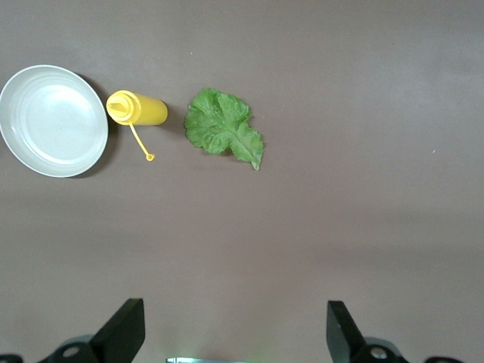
Which way would a fan aimed from the yellow squeeze bottle at (130, 109) at the lettuce at (217, 125) push the air, right or left as seen by the camera? Right.
If the arm must approach the lettuce at (217, 125) from the side without crossing over the yellow squeeze bottle at (130, 109) in the image, should it come from the left or right? Right.
